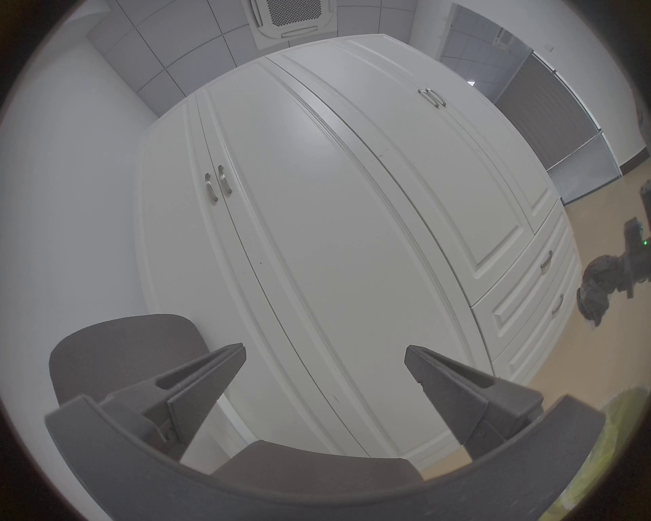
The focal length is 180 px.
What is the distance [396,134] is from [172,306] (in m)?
0.791

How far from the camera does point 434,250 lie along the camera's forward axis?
1.195 ft

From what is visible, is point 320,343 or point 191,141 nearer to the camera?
point 320,343

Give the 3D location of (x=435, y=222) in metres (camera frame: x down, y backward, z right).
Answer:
(-0.094, -0.373, 0.265)

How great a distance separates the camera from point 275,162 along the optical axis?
41.5cm

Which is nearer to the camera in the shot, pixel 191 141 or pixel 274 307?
pixel 274 307

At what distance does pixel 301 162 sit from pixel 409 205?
28.6 cm

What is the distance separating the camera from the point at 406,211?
0.380 metres

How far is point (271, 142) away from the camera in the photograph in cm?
42.7

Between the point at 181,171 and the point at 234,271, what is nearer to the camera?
the point at 234,271

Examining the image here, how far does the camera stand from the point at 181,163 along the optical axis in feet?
1.458

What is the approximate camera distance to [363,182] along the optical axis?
39.5cm

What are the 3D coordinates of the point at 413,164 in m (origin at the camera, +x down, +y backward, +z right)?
(-0.256, -0.397, 0.233)

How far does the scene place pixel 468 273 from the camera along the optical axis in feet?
1.154

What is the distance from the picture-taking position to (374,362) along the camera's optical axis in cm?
33.8

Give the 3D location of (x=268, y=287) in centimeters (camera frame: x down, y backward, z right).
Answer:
(5.7, -37.1, -12.3)

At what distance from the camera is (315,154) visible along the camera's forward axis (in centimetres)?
41.2

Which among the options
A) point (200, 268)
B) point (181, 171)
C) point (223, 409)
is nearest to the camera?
point (223, 409)

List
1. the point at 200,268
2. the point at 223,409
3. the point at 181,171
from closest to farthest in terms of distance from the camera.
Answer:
the point at 223,409, the point at 200,268, the point at 181,171

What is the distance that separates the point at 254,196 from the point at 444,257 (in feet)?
1.570

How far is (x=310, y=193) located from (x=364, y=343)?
357 millimetres

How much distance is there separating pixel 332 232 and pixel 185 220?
1.362 ft

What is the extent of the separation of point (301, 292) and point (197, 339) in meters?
0.273
